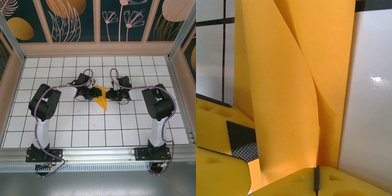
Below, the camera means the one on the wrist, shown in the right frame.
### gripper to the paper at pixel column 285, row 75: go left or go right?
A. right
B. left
B. left

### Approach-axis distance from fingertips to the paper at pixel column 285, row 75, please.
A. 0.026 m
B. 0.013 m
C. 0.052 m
A. 0.026 m

